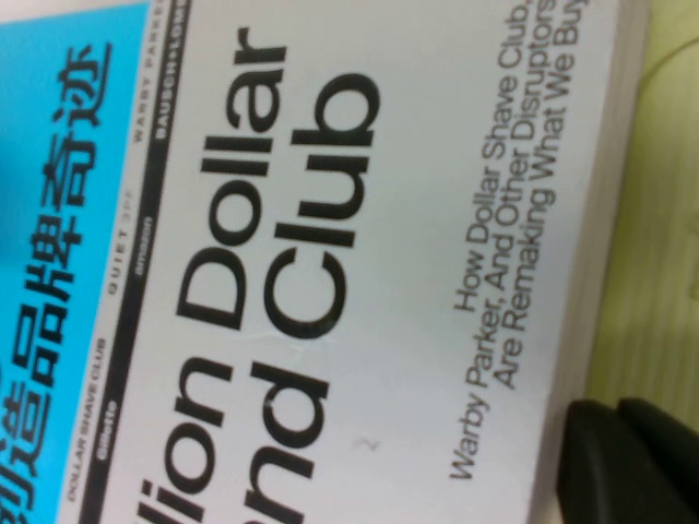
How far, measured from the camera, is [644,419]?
0.106m

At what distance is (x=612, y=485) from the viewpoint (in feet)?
0.285

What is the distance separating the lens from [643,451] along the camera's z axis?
3.75 inches

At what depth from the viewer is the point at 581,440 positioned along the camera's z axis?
104 millimetres

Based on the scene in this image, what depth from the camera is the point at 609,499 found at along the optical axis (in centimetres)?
8.4

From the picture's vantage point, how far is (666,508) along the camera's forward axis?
0.266 ft

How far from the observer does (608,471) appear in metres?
0.091
